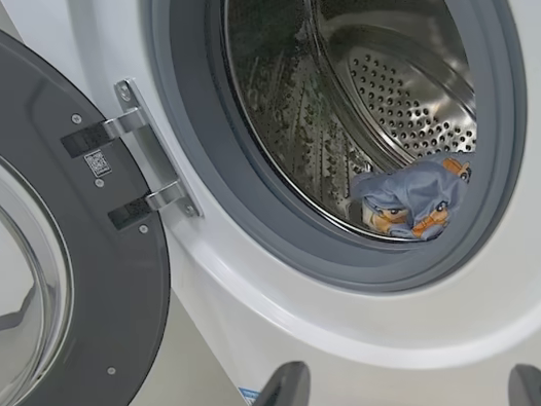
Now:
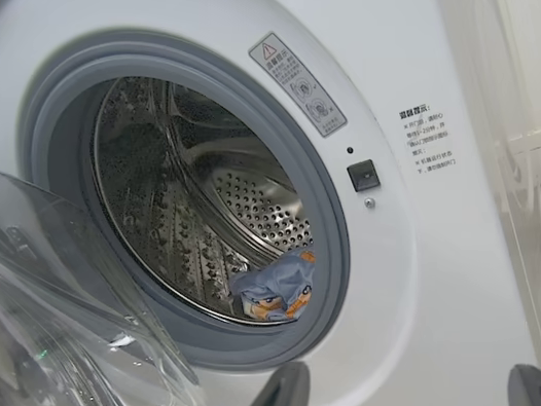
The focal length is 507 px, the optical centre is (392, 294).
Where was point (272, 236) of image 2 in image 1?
[402, 137]
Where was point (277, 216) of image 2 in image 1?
[413, 113]
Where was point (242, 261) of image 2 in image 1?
[366, 161]
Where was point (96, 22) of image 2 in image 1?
out of view
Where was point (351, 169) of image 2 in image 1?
out of view
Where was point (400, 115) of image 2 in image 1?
out of view
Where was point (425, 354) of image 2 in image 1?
out of view
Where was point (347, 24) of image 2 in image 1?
out of view
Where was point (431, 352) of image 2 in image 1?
out of view
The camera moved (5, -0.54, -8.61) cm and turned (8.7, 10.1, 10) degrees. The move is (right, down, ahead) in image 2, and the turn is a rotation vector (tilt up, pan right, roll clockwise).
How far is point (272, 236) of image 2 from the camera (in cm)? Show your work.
In image 1: (402, 137)
Lens distortion: small
Without the rotation = (402, 137) rotated by (-8.7, -10.1, -10) degrees = (293, 225)
Parallax in x = 293 - 272 = 21 px
Pixels from centre = 293 - 392 = -99 px
Depth = (focal length * move right - pixels from centre * move ahead) / parallax = (507 * 5 - (-99) * (-8.61)) / 21 = (2535 - 852.39) / 21 = 1682.61 / 21 = 80.1 cm
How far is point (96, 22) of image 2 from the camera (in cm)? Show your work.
In image 1: out of view, so can't triangulate
Depth ~ 37.2 cm
